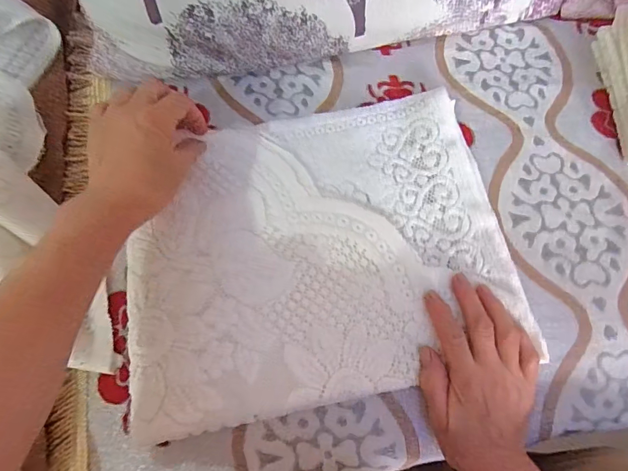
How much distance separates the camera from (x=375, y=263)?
39.2 cm

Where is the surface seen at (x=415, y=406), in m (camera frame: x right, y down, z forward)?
(0.096, 0.160, 0.369)

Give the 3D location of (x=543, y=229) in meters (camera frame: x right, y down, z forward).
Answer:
(0.246, -0.006, 0.408)

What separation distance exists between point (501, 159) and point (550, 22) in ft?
0.769

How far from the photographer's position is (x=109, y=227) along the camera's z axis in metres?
0.323

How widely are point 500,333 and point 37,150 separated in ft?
1.681

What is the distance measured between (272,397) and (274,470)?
0.072m

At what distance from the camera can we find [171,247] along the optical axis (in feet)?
1.337

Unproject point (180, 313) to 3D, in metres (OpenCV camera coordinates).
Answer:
(-0.124, 0.073, 0.388)

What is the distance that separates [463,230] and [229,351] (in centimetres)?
26.0

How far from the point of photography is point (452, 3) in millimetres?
439

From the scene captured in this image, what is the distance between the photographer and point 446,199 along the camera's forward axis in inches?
16.46

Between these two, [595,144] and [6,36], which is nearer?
[595,144]

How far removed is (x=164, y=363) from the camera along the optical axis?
0.372 m

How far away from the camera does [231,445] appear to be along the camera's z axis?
368 millimetres

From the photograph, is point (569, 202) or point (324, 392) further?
point (569, 202)

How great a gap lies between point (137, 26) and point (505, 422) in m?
0.524

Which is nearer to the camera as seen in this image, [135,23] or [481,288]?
[481,288]

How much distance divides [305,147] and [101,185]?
209mm

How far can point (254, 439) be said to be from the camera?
0.365 meters

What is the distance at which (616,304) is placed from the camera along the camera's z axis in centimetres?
37.6

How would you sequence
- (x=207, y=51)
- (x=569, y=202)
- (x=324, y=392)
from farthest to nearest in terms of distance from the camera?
(x=207, y=51)
(x=569, y=202)
(x=324, y=392)

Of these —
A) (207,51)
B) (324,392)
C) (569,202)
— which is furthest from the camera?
(207,51)
